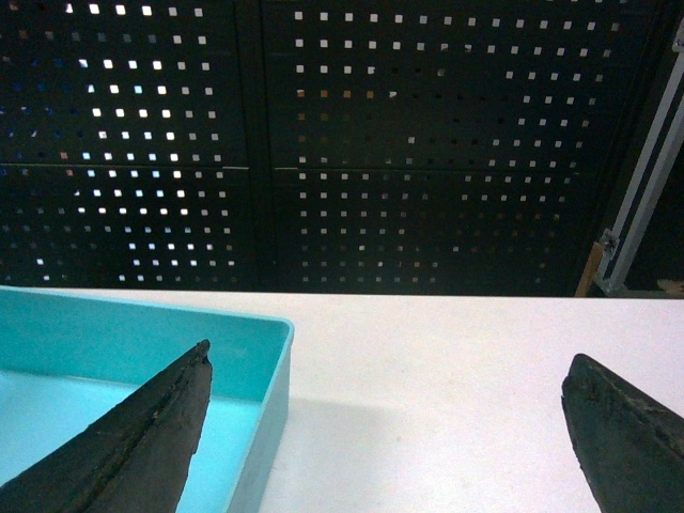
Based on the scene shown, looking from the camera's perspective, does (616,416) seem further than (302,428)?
No

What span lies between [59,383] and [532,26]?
0.768 meters

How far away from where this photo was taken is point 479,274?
2.797 ft

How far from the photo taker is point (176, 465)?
0.278 feet

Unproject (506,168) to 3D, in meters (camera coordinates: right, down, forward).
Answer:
(0.276, -0.172, 0.752)

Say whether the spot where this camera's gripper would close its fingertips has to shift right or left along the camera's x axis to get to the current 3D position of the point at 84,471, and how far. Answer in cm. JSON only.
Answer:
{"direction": "left", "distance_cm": 4.9}

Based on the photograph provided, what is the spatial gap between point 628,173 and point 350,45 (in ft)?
1.745

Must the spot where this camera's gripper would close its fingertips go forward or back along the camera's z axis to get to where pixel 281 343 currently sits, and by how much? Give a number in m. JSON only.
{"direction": "forward", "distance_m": 0.255}

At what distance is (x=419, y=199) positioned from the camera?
2.536ft

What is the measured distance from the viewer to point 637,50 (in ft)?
2.179

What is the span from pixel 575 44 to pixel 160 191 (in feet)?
2.361

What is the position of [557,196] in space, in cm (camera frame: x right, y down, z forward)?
(38.2, -12.8, 78.2)

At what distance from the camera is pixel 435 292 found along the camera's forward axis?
868 mm

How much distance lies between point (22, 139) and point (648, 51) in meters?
1.009

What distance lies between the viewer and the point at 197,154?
0.717 metres

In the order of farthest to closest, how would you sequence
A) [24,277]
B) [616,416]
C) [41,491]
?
[24,277], [616,416], [41,491]

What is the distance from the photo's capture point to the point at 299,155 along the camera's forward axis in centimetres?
72.2

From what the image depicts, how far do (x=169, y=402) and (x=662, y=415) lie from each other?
0.297 feet

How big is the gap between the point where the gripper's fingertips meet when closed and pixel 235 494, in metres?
0.182

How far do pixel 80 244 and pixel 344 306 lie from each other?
1.892 feet

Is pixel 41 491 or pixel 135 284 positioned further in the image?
pixel 135 284

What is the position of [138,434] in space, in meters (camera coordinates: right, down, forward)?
(-0.036, 0.029, 0.072)

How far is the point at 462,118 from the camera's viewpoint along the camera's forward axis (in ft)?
2.307

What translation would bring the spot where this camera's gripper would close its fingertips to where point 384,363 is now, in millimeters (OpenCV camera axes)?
(28, 81, 352)

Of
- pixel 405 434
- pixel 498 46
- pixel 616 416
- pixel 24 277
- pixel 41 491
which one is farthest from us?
pixel 24 277

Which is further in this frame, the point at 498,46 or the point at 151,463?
the point at 498,46

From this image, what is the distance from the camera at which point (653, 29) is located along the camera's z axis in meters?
0.647
